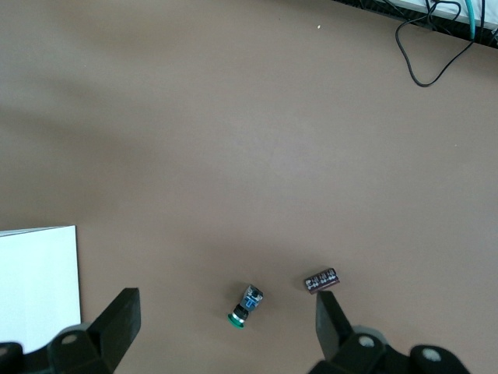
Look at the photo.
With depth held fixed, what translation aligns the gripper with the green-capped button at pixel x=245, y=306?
0.4 cm to the right, then 21.4 cm down

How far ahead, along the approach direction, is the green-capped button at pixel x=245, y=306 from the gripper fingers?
Around 39.1 cm

